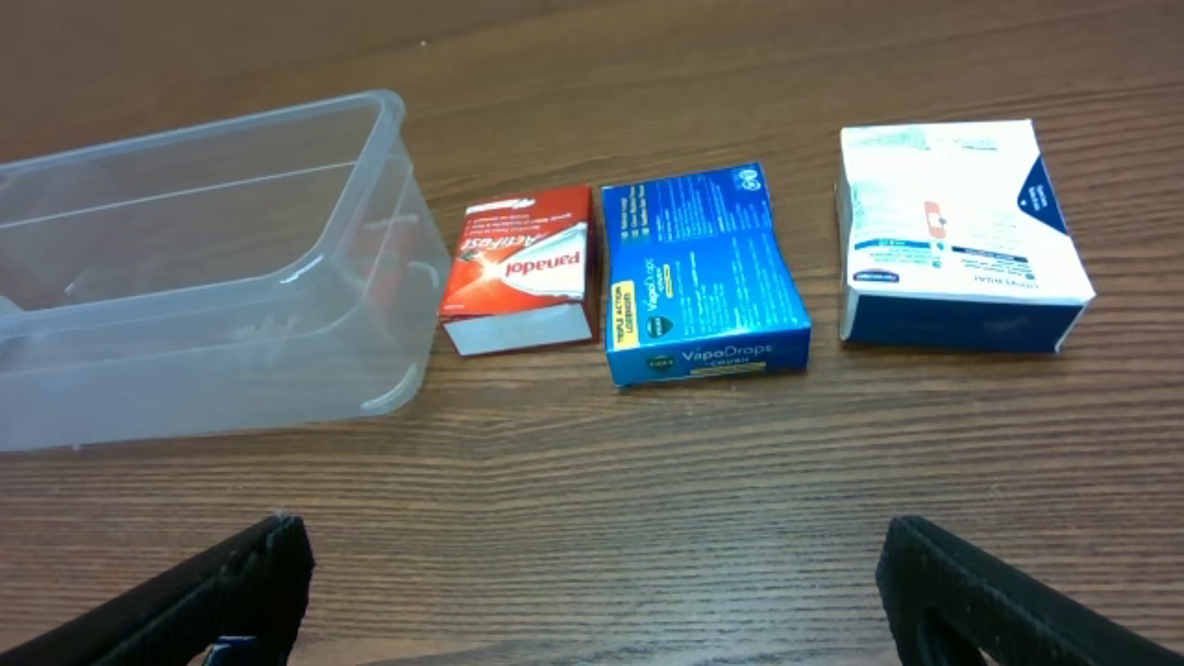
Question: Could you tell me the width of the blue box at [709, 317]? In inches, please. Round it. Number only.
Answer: 3

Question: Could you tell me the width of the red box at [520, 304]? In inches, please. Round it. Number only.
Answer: 3

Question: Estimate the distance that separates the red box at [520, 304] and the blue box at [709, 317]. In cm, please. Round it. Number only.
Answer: 9

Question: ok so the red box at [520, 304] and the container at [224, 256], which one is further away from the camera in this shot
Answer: container

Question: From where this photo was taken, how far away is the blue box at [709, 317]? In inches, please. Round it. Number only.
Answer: 10

